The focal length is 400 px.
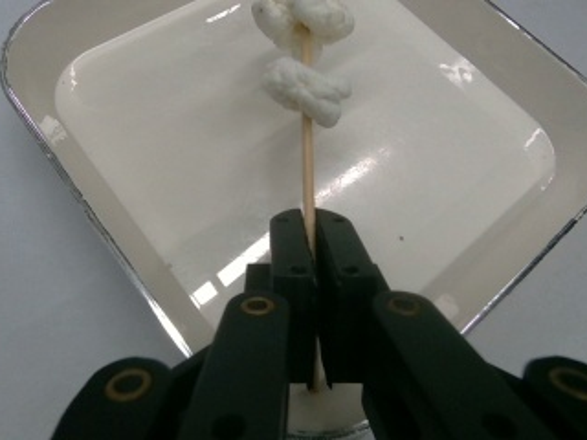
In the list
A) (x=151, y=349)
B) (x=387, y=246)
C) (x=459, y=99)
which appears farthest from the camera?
(x=459, y=99)

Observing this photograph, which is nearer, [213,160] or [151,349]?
[151,349]

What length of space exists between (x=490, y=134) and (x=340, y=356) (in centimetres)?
10.4

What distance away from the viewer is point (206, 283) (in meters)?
0.107

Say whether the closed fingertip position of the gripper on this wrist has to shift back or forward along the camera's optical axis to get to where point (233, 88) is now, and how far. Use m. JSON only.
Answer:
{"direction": "forward", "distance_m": 0.021}

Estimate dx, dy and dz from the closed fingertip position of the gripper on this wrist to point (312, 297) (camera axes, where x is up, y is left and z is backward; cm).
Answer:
(-0.9, -0.1, 3.3)

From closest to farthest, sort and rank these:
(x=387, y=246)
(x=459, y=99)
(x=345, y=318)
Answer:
(x=345, y=318) < (x=387, y=246) < (x=459, y=99)

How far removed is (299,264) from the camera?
8.2cm

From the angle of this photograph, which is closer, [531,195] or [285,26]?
[285,26]

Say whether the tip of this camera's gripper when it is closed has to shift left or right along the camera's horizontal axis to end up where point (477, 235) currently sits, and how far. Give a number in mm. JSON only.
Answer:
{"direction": "right", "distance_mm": 54}

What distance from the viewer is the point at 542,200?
0.439 ft

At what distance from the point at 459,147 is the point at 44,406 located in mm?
144

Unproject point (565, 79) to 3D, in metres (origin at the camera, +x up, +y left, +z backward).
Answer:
(0.047, -0.091, -0.138)

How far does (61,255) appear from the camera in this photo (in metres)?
0.105

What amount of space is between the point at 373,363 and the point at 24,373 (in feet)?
0.276

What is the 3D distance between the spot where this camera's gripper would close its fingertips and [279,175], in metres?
0.024

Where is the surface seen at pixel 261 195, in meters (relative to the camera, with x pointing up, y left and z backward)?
(0.008, 0.010, -0.120)

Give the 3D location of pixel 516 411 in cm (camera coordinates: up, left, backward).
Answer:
(-2.3, -2.7, -4.9)

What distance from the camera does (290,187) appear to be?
0.123 metres

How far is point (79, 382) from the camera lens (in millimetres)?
94

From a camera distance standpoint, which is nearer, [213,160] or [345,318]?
[345,318]

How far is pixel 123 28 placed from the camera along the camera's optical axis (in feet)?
0.439

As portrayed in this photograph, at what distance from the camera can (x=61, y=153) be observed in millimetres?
108

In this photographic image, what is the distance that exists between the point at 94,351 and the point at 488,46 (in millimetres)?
164

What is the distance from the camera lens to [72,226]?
0.109 m

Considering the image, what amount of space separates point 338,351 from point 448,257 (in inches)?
2.31

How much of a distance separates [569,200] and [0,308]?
0.542ft
